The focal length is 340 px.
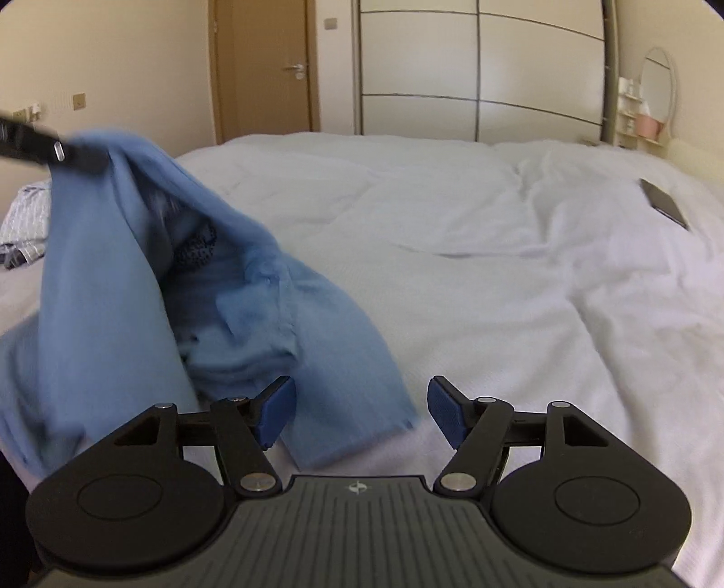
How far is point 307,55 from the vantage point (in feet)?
6.299

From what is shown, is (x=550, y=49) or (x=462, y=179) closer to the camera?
(x=462, y=179)

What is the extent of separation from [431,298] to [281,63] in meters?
2.576

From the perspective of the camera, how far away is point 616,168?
1.916 feet

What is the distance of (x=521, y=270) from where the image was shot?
38.3cm

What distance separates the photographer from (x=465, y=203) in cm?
57.6

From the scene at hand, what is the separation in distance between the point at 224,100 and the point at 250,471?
302.6cm

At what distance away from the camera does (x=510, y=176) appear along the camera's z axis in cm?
74.3

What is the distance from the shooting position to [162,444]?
2.67 inches

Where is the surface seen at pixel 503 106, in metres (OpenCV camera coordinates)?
(0.938, -1.350, 1.813)

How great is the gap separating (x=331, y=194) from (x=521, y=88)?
6.455 feet

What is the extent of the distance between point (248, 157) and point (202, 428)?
0.892m

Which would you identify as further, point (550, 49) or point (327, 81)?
point (327, 81)

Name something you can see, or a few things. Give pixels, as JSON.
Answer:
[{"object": "soft light-blue cotton garment", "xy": [135, 289]}]

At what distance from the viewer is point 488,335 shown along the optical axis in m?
0.271

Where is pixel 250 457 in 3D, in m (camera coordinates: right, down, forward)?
(-0.025, 0.033, 0.067)

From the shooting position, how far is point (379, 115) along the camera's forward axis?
212.1 cm

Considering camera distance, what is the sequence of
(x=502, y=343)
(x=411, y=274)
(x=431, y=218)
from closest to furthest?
(x=502, y=343), (x=411, y=274), (x=431, y=218)
